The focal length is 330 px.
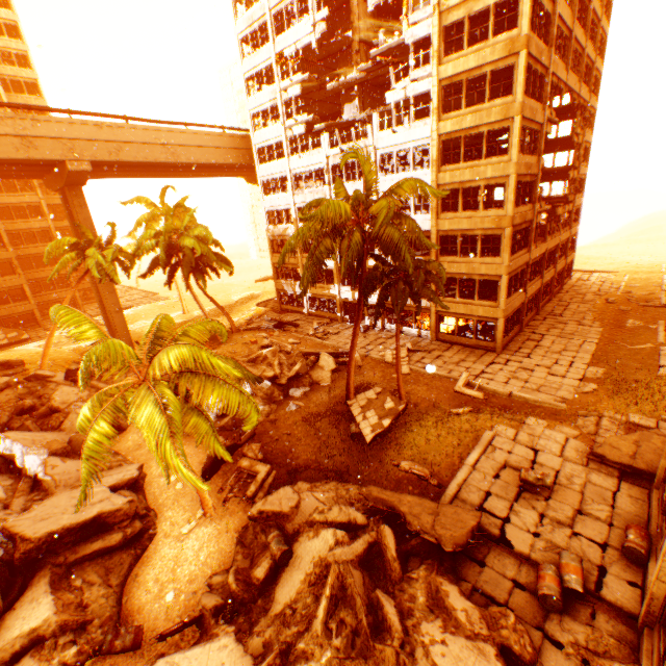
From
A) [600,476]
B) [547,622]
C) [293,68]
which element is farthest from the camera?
[293,68]

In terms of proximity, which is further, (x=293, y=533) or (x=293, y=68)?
(x=293, y=68)

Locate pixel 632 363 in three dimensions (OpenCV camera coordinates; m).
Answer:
(18.66, 1.91, 20.77)

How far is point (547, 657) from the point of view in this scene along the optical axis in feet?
25.0

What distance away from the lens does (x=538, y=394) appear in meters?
18.6

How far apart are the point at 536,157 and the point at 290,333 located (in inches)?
915

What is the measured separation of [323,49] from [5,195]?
40268mm

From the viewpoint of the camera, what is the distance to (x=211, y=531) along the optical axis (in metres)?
12.1

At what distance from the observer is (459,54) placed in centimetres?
1977

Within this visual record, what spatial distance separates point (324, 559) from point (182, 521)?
6.41 metres

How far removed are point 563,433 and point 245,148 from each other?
3833 centimetres

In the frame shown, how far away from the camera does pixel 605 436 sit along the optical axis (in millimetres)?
14102

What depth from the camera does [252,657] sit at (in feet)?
26.2

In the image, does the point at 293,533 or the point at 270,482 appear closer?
the point at 293,533

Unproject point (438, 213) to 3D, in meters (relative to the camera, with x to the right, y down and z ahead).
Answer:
(7.49, -8.45, 23.62)

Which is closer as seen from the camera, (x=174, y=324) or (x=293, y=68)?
(x=174, y=324)

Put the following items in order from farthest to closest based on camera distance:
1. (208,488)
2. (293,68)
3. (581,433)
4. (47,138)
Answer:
1. (293,68)
2. (47,138)
3. (581,433)
4. (208,488)

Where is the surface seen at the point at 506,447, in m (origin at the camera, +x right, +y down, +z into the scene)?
(7.23, 4.80, 13.89)

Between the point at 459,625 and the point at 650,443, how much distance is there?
10.8 m

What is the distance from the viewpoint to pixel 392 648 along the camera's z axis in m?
7.02

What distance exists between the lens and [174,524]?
1235 cm

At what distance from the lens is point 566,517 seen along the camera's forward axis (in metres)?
10.6

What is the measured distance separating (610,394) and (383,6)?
117ft
